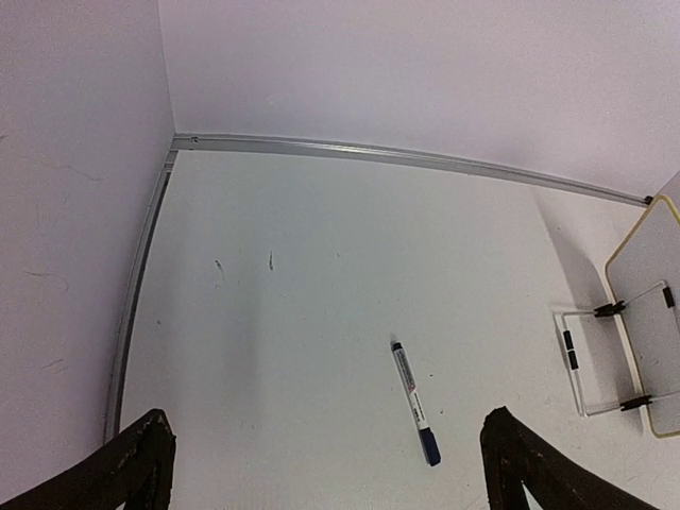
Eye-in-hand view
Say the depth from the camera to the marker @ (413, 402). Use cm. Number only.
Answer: 35.7
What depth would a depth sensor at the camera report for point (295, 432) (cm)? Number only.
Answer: 32.7
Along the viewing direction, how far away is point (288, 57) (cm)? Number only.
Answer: 45.5
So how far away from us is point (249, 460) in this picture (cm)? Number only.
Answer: 30.4
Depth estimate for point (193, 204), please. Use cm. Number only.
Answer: 45.8
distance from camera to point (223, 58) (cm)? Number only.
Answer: 44.6
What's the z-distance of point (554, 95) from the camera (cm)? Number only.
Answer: 49.4
